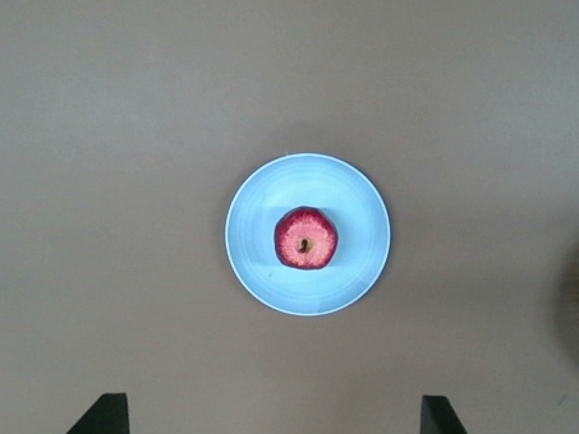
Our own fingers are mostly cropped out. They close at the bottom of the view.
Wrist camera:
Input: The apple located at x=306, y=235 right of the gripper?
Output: Yes
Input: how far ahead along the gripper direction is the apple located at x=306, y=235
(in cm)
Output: 37.9
